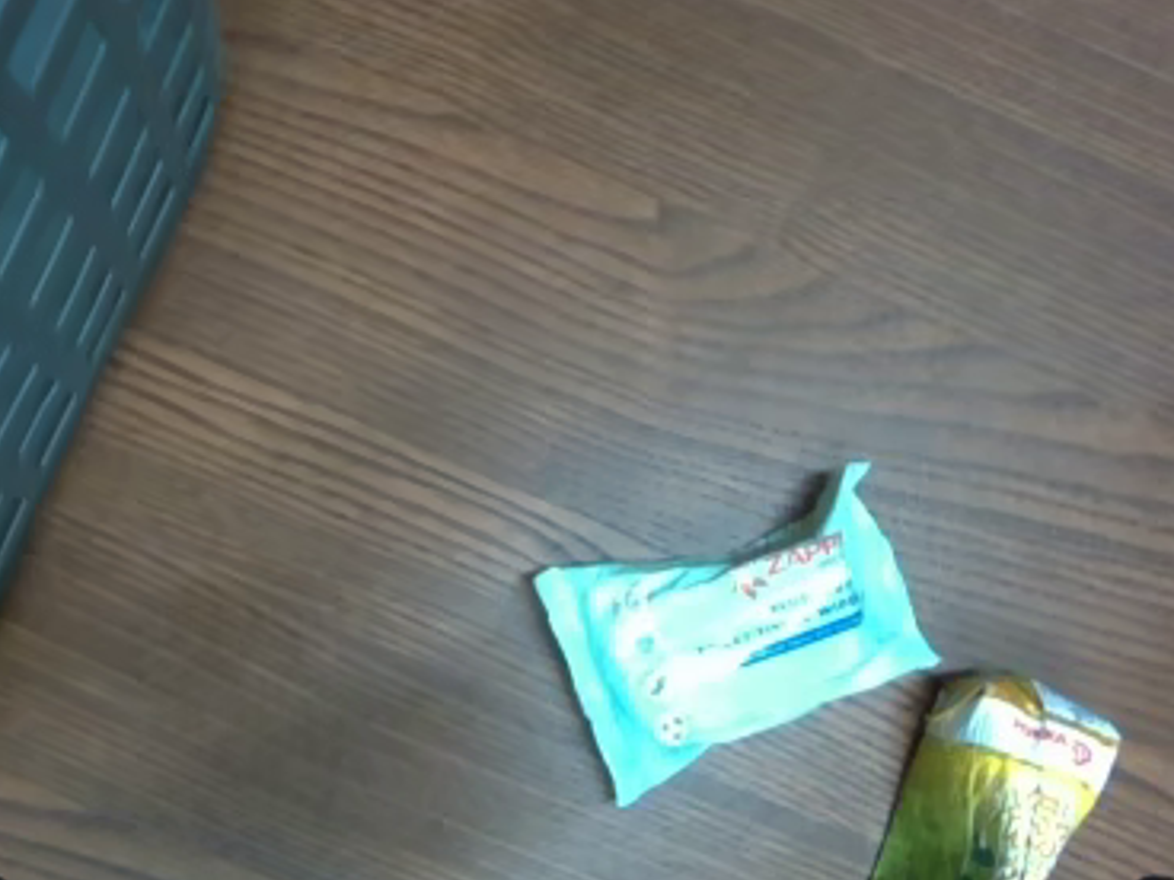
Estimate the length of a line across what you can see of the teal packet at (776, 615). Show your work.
Actual span: about 12.3 cm
Endpoints: (578, 691), (897, 569)
Apparent span = sqrt((897 - 578)^2 + (691 - 569)^2) = 342 px
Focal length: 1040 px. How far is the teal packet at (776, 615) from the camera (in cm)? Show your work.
Depth = focal length * actual span / apparent span = 1040 * 12.3 / 342 = 37.4 cm
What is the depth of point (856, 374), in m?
0.391
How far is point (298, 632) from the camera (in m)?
0.367
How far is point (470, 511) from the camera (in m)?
0.375
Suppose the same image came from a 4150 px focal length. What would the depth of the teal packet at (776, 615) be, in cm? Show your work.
Depth = focal length * actual span / apparent span = 4150 * 12.3 / 342 = 149.3 cm
